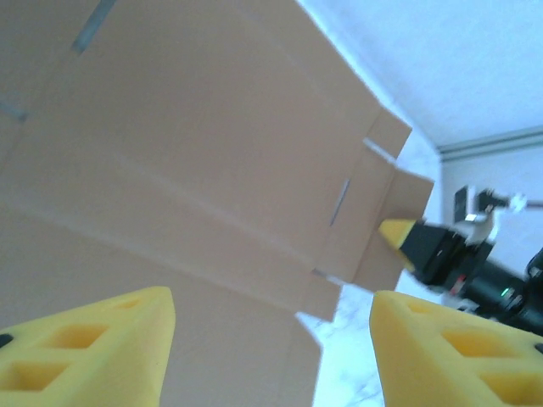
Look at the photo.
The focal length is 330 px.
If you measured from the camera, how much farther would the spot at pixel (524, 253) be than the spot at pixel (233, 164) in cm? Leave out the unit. 35.0
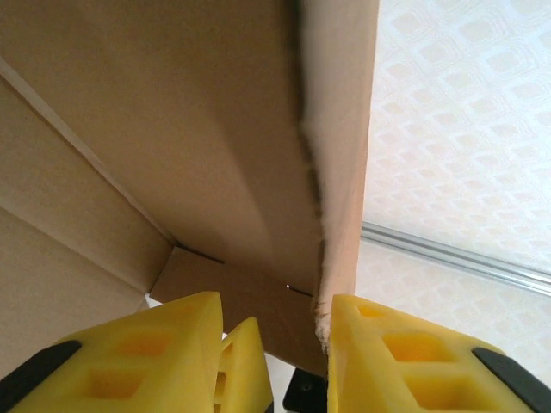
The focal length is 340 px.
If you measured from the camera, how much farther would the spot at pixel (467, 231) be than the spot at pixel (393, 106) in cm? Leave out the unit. 18.3
